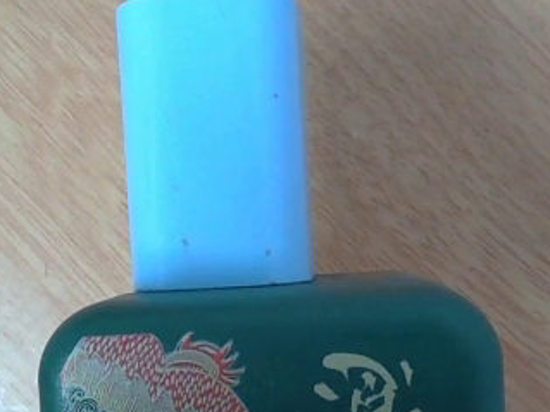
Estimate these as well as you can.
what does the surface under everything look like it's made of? wood
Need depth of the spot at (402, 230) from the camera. 0.162 m.
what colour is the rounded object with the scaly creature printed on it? dark green
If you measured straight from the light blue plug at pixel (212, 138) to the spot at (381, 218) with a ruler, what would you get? 0.078 m.
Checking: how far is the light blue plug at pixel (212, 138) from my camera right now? 0.094 m.
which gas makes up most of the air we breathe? nitrogen
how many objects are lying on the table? two
